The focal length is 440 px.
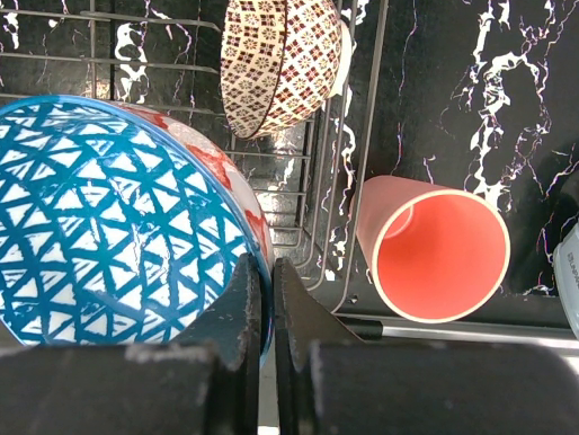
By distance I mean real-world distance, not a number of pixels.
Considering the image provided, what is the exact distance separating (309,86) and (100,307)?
15.7cm

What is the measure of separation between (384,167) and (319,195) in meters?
0.062

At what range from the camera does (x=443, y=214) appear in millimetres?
331

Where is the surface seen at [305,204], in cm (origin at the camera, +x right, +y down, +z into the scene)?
(1.4, -1.2, 39.1)

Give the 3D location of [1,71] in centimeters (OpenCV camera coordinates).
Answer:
(-23.0, -11.7, 34.0)

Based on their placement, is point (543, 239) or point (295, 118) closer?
point (295, 118)

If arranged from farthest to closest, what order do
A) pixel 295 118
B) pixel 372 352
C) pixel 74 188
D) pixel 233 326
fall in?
pixel 295 118
pixel 74 188
pixel 233 326
pixel 372 352

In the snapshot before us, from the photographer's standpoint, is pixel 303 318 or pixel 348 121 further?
pixel 348 121

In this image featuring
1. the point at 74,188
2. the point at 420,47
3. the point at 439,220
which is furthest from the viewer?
the point at 420,47

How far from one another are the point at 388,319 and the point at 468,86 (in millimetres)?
227

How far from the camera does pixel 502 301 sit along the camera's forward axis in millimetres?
434

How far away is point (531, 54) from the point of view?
374 millimetres

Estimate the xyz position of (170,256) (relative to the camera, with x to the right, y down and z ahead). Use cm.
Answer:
(-5.1, 1.7, 18.9)

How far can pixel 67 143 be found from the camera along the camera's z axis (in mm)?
157

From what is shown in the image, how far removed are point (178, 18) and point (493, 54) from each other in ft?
0.860

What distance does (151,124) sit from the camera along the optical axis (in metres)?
0.123

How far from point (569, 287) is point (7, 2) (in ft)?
1.699

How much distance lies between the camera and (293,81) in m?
0.238

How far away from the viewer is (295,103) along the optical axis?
249 mm

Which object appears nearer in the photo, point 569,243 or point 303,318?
point 303,318

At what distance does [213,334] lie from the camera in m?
0.083

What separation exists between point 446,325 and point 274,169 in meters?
0.228

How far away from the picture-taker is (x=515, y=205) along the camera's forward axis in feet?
1.343
